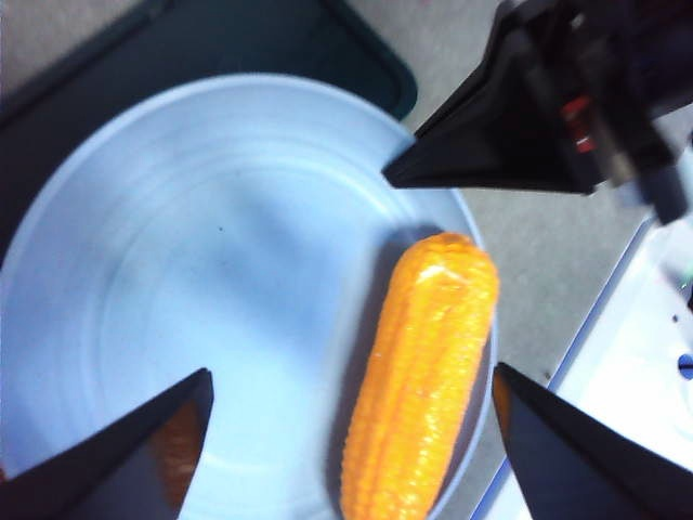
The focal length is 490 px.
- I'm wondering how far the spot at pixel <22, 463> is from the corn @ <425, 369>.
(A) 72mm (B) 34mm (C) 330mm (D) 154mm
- D
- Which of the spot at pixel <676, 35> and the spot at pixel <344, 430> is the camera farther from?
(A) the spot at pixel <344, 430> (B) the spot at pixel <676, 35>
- A
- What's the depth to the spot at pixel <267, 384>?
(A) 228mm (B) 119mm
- A
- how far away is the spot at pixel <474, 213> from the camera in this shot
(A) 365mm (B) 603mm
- A
